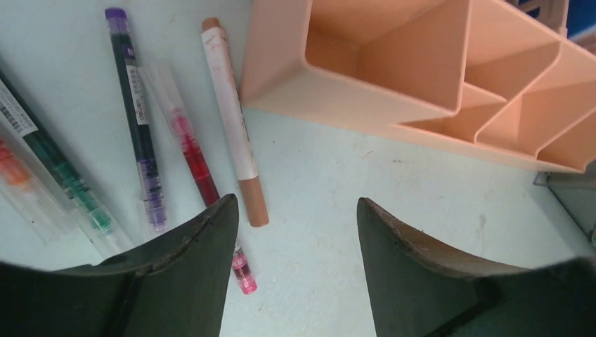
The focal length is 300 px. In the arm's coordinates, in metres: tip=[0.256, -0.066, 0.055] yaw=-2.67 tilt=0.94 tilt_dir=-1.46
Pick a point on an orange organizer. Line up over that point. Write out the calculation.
Orange organizer: at (448, 75)
Spot straight below the gripper: (266, 196)
Error right in the picture ~ 0.065 m
Error up in the picture ~ 0.063 m
Picture right, in the arm's axes = (cos(yaw), sin(yaw)) = (cos(-2.67), sin(-2.67)) = (-0.891, -0.454)
Picture up, in the arm's axes = (-sin(yaw), cos(yaw)) = (0.454, -0.891)
Move = error right * picture right + error up * picture up = 0.065 * (-0.891, -0.454) + 0.063 * (0.454, -0.891) = (-0.029, -0.086) m
Target = tip + move = (0.256, -0.066) + (-0.029, -0.086) = (0.227, -0.152) m
Length of the move = sqrt((-0.029)**2 + (-0.086)**2) = 0.091 m
Lined up already (within 0.02 m)? 0.091 >= 0.02, so no
